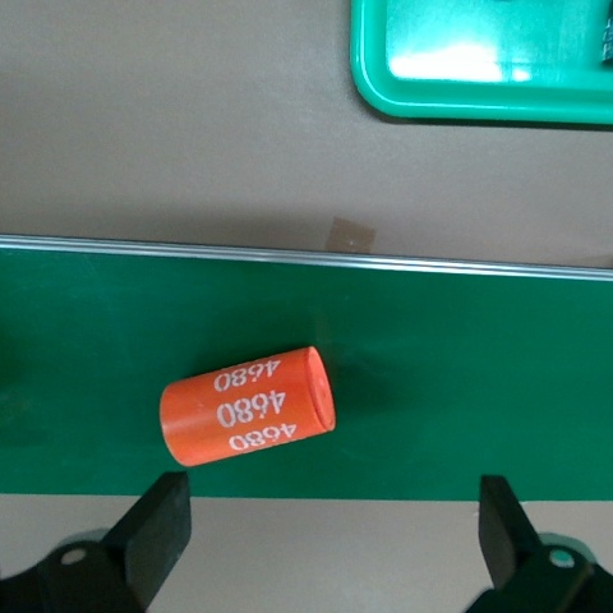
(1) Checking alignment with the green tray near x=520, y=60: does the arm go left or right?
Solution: right
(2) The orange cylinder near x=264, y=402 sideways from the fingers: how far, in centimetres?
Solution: left: 4 centimetres
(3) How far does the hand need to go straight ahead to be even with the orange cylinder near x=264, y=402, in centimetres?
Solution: 8 centimetres
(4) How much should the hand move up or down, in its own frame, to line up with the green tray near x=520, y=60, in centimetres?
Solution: up: 19 centimetres
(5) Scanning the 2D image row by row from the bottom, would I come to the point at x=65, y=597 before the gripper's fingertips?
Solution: yes
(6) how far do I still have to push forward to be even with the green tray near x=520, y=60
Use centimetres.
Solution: 16 centimetres
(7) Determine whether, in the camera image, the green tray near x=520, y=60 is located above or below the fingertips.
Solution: above
